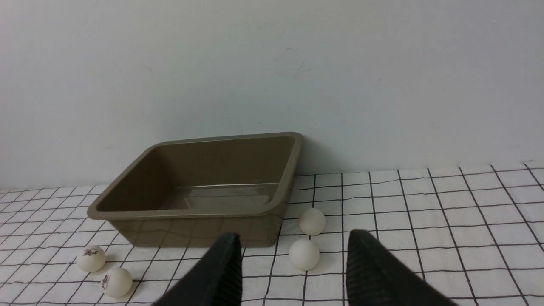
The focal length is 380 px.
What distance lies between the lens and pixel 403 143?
0.638m

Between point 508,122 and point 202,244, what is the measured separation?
49.6cm

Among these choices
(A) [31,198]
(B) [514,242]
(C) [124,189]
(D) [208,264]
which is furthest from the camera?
(A) [31,198]

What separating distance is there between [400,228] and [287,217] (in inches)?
6.69

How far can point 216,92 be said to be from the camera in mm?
656

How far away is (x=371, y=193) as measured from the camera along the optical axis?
623 mm

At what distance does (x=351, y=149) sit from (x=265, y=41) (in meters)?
0.229

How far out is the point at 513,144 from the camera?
602 mm

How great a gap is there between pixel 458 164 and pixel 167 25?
0.520 m

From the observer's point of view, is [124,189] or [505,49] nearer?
[505,49]

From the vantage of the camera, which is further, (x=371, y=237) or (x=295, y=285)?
(x=295, y=285)

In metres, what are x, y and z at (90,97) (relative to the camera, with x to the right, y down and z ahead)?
(-0.349, -0.115, 0.712)

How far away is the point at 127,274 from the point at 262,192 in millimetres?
254

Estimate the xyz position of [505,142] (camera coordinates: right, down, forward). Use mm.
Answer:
(350, -27, 603)

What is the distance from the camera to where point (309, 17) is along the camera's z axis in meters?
0.561

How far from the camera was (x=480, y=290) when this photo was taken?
0.432 metres

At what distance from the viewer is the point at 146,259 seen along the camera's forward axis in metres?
0.583

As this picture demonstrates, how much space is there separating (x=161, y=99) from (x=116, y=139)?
0.480 ft

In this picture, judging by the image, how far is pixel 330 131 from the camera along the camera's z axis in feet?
2.141

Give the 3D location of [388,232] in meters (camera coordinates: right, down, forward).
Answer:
(0.151, 0.102, 0.538)

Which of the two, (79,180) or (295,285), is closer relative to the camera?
(295,285)

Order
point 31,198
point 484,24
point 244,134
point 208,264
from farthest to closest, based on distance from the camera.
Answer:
point 31,198
point 244,134
point 484,24
point 208,264

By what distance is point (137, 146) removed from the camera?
75.6cm
